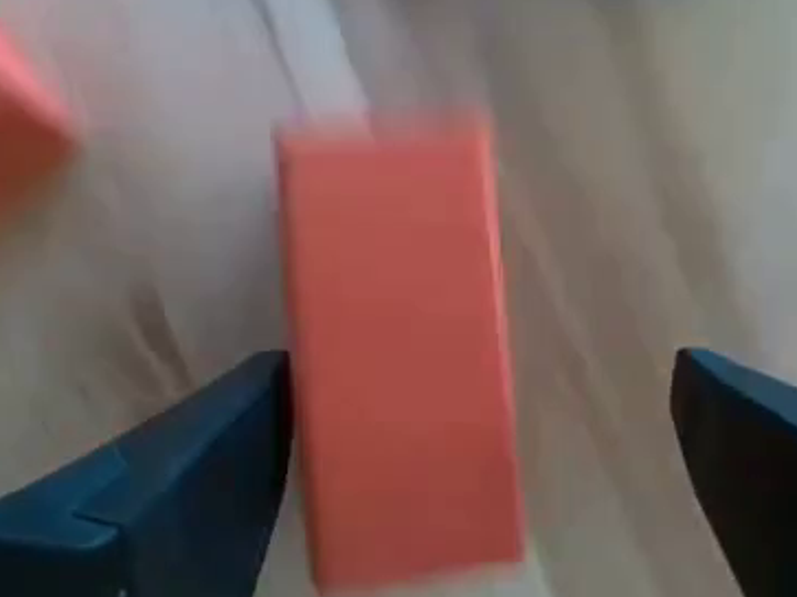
**For a two-finger grasp, how wide is the red block @ x=394, y=273?**
Around 0.027 m.

**Sanity check: how long is the red block @ x=394, y=273 really?**
Around 0.056 m.

